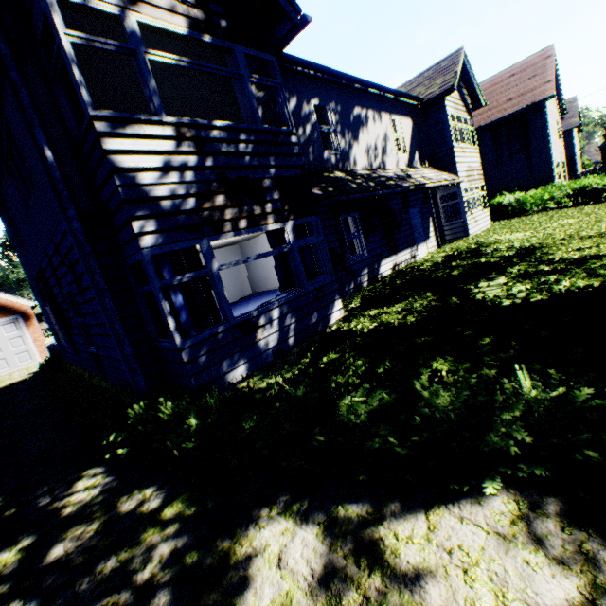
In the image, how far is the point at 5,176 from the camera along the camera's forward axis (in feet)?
24.8

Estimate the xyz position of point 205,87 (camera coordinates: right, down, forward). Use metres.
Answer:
(-4.46, -9.91, 13.94)

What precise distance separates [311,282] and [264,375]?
283 centimetres

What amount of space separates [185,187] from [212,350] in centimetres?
278

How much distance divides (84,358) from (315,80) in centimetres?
1071

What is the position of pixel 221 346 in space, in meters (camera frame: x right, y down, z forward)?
(-1.43, 0.75, 5.29)

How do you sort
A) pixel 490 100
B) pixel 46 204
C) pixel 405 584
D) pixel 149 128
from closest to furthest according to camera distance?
pixel 405 584
pixel 149 128
pixel 46 204
pixel 490 100

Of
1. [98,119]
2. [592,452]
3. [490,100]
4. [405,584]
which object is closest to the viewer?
[405,584]

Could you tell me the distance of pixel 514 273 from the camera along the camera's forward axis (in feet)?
25.4

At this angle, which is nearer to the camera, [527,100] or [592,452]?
[592,452]

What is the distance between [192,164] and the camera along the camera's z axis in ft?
16.9

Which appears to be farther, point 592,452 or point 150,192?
point 150,192

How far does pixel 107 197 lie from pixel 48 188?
1.07 metres

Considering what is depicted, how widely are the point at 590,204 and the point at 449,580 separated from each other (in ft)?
80.2

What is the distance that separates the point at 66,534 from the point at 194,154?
561 cm

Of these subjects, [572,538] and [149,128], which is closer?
[572,538]

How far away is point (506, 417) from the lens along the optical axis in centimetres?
283

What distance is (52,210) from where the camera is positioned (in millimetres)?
5234

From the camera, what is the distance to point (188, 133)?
515 cm

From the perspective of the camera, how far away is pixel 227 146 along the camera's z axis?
223 inches

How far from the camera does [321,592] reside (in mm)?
2238

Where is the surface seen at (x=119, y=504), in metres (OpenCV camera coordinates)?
(-2.34, 2.57, 3.86)

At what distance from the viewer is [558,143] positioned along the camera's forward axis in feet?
83.0
